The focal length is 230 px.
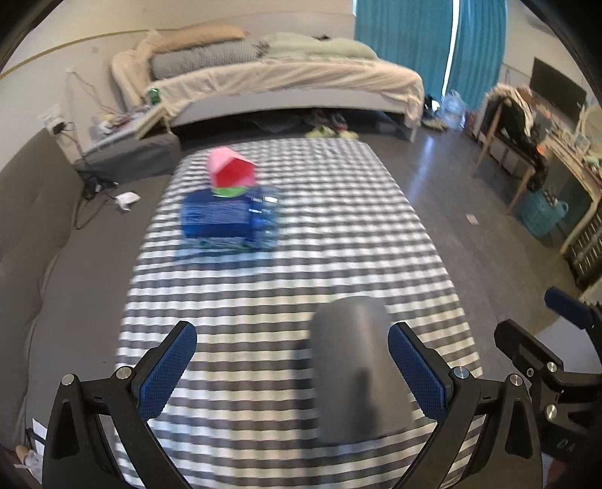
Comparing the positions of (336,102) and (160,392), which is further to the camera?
(336,102)

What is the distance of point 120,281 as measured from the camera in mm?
484

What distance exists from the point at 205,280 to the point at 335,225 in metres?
0.172

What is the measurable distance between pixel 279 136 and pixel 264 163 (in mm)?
1347

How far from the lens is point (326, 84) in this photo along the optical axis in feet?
3.864

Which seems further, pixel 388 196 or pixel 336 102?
pixel 336 102

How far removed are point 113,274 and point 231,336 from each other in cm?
52.0

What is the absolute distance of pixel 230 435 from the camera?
151mm

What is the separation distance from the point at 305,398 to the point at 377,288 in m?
0.134

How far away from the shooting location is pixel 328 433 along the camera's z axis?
0.117 m

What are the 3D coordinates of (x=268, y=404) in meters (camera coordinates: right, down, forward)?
(-0.021, 0.125, 0.170)

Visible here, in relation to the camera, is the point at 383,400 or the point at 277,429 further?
the point at 277,429

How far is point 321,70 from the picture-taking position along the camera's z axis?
43.71 inches

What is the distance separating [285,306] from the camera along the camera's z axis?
22.8cm

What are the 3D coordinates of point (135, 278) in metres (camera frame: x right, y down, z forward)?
(-0.202, 0.026, 0.247)

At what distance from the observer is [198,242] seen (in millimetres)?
245

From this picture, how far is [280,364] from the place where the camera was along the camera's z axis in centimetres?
19.2
